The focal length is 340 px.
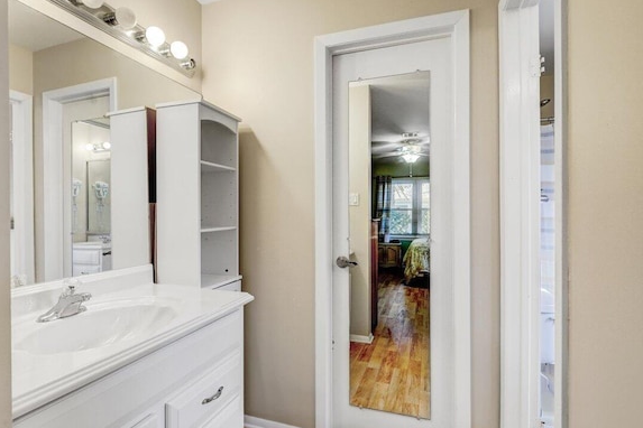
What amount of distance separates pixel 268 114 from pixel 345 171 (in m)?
0.54

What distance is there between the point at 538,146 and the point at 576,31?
0.75 m

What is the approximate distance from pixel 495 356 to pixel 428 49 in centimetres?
148

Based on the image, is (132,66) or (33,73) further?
(132,66)

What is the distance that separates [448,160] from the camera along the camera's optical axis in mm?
1675

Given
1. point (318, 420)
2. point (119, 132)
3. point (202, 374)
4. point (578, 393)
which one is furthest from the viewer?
point (318, 420)

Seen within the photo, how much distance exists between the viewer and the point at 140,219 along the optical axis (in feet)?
5.08

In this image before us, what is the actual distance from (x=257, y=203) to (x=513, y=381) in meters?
1.47

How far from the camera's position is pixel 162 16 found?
1.73 metres

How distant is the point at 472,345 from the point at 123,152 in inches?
70.7

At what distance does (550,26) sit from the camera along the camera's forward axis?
7.18ft

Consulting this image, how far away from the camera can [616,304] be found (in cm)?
62

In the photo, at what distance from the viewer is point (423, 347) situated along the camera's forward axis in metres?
1.73

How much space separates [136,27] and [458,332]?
6.79 ft

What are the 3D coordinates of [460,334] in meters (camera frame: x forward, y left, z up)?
(1.57, -0.64, -0.56)

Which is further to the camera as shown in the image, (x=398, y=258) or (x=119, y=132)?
(x=398, y=258)

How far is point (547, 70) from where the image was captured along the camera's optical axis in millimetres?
2928

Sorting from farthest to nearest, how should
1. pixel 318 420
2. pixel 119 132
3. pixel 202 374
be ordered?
pixel 318 420 → pixel 119 132 → pixel 202 374

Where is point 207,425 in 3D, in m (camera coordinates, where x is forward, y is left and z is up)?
(1.06, 0.37, -0.68)

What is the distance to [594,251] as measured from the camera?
69 centimetres

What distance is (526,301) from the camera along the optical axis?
1.40 metres

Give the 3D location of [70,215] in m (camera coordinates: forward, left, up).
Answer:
(1.29, 0.98, -0.01)
